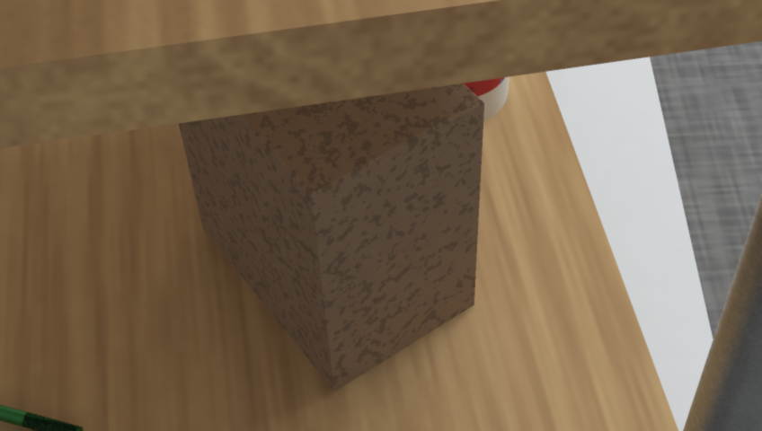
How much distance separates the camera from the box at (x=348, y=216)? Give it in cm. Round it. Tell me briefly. Close to 33 cm.
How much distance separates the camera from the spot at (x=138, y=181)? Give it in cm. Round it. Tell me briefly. Close to 45 cm.
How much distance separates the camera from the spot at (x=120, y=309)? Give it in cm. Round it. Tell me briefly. Close to 41 cm.
